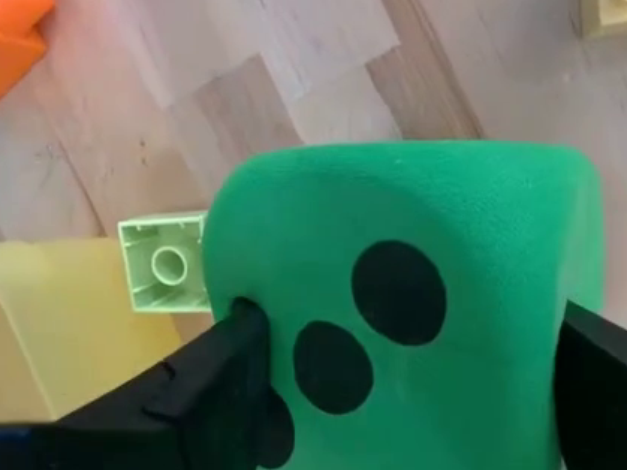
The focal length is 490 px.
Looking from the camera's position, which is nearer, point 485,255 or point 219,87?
point 485,255

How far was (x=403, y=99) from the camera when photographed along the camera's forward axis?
5.13 inches

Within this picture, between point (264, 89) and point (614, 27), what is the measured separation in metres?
0.091

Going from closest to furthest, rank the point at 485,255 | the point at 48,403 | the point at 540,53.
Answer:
the point at 485,255 → the point at 540,53 → the point at 48,403

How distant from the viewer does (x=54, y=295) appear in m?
0.148

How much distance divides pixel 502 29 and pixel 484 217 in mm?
72

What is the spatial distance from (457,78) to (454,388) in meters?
0.083

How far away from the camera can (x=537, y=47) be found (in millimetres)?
119

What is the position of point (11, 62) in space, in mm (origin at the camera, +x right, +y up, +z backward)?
(-89, 51, -155)

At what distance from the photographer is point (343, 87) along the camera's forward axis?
133mm

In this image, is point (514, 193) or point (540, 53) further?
point (540, 53)

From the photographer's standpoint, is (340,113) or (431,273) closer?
(431,273)

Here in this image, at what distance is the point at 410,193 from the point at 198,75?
0.090 meters

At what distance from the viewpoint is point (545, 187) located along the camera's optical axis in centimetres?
7.6

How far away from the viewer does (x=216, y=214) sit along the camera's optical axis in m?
0.096

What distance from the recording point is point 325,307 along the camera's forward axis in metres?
0.086

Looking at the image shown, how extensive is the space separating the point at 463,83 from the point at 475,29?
1.3 cm

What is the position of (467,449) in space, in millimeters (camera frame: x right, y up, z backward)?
(26, -36, -78)

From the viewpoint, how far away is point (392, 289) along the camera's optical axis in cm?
8.0

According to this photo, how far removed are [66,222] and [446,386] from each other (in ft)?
0.447

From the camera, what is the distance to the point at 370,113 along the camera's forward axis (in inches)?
5.25

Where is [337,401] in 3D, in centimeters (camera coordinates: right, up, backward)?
(0.5, -3.0, -8.8)

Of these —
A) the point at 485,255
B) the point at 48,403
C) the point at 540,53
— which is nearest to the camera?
the point at 485,255
